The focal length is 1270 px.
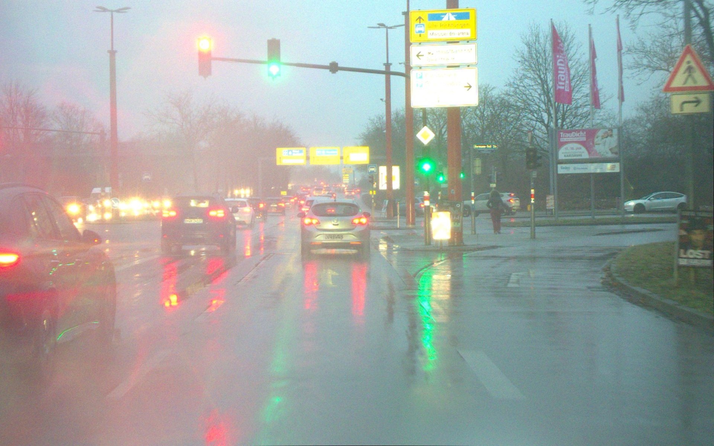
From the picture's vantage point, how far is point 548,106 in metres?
37.7

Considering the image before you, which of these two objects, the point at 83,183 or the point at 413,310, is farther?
the point at 83,183

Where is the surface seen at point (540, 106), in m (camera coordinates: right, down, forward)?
(5.49, -3.29, 37.69)

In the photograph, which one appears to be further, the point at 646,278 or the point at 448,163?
the point at 448,163

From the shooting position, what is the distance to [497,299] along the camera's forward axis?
37.7m

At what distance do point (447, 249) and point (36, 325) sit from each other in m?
27.9

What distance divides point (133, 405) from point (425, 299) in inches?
1061

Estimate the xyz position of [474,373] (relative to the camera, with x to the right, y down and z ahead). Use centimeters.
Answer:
(358, 460, 3797)

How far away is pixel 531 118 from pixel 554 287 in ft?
17.0

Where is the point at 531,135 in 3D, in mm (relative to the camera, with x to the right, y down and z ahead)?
(5243, -2451, 37724)

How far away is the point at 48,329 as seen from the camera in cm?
885

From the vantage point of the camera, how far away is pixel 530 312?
37.8 m

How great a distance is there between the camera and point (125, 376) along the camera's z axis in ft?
35.9

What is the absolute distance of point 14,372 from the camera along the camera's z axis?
8655 millimetres

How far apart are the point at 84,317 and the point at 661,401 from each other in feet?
42.0

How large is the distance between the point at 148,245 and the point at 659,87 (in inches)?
2158

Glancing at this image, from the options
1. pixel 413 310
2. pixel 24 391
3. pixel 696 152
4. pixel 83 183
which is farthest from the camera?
pixel 83 183

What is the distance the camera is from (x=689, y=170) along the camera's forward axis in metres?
19.6

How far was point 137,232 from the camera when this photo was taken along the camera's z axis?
7155cm

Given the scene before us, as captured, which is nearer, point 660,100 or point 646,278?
point 660,100

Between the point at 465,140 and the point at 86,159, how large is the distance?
36.4 meters

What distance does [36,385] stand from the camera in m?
8.87

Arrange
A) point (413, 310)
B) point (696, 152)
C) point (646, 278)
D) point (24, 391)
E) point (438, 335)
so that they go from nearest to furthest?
point (24, 391)
point (696, 152)
point (646, 278)
point (413, 310)
point (438, 335)
